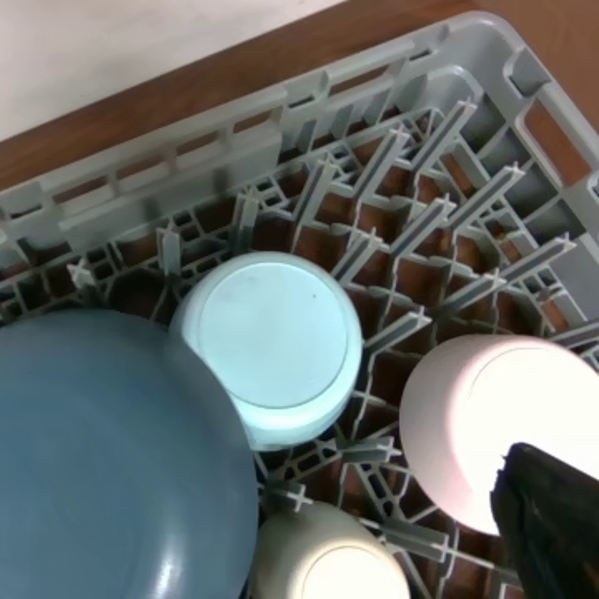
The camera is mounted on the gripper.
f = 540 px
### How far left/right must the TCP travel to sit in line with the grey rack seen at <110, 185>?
0.071 m to the left.

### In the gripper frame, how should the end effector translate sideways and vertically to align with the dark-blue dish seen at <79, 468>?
0.063 m to the left, then 0.096 m down.

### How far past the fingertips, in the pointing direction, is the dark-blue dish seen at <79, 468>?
0.112 m.

